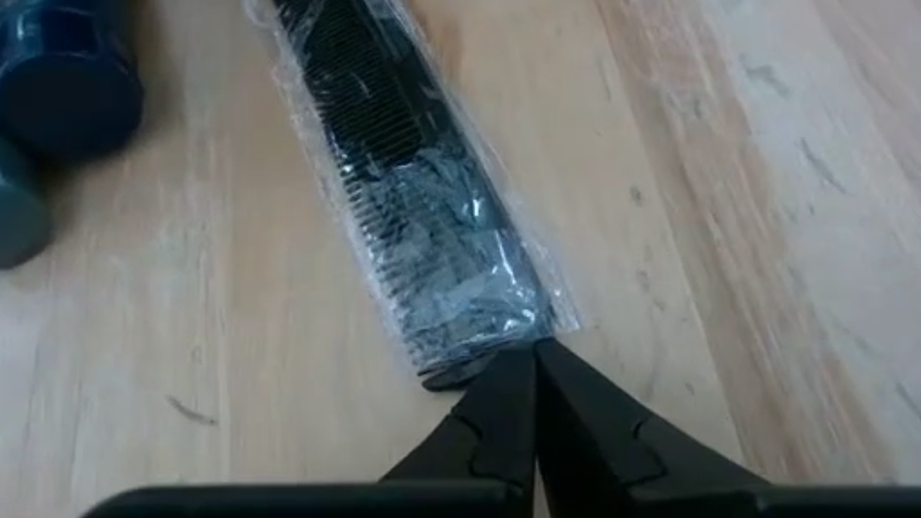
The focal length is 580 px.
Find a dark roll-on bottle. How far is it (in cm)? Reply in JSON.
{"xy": [67, 92], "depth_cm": 13.0}
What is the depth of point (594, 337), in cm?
10.9
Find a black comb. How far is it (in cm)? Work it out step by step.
Position in the image: (456, 276)
Edges: (342, 188), (463, 128)
Size in the image = √((463 − 342)² + (188 − 128)²) = 135 px
Real size ≈ 2.9 cm
Depth = focal length × real size ÷ size in the image = 580 × 2.9 ÷ 135 = 12.5 cm
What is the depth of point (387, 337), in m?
0.116
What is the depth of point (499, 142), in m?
0.128
